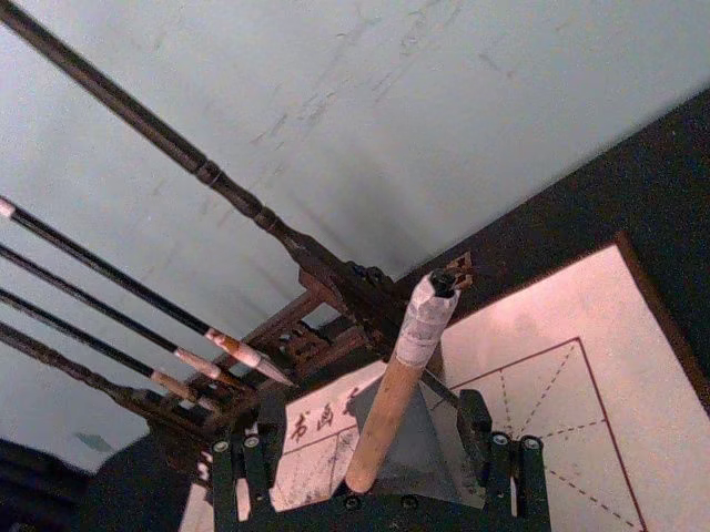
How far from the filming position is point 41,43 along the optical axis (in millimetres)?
201

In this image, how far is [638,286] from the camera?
0.235 m

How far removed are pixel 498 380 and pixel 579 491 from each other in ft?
0.260

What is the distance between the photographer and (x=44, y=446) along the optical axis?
2.762ft

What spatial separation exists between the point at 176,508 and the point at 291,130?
446 mm

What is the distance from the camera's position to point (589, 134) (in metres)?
0.320

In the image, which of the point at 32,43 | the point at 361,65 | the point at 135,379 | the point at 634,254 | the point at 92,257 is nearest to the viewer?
the point at 32,43

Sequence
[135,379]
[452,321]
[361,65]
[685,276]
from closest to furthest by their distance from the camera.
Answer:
[685,276] → [361,65] → [452,321] → [135,379]

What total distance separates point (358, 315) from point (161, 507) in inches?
17.51

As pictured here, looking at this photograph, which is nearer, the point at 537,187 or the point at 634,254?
the point at 634,254

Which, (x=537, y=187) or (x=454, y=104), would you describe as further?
(x=537, y=187)

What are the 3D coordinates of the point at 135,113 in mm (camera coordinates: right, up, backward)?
(-110, 78, -221)

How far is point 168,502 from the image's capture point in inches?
20.79

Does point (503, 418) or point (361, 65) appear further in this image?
point (361, 65)

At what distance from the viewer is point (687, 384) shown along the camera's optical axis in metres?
0.194

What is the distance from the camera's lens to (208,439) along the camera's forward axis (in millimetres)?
423

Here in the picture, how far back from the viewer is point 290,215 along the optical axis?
0.400 meters

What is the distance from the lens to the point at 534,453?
13.3 centimetres

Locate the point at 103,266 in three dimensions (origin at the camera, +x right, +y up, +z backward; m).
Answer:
(-0.159, 0.000, -0.277)

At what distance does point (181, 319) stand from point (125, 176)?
16.9cm

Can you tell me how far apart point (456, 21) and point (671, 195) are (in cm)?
17.1

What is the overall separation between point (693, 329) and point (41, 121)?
472 millimetres

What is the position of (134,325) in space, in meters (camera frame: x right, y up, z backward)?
(-0.158, -0.043, -0.316)
